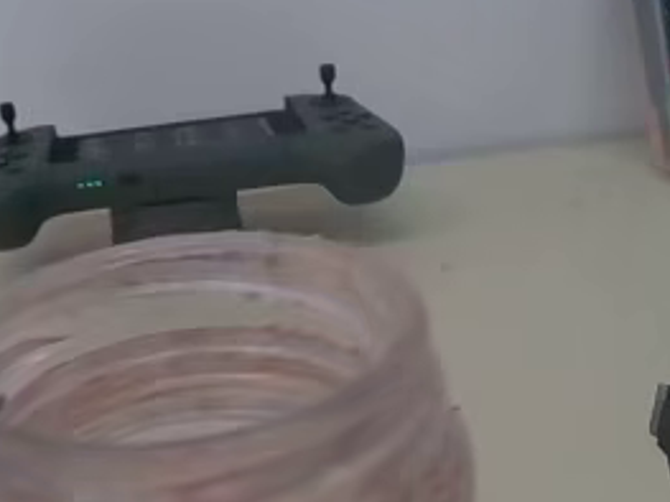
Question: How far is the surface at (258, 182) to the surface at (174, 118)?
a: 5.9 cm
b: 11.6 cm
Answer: b: 11.6 cm

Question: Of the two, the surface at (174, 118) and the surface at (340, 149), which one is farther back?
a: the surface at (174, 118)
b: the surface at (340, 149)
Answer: a: the surface at (174, 118)

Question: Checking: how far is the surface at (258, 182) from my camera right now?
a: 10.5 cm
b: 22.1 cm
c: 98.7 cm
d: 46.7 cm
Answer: d: 46.7 cm

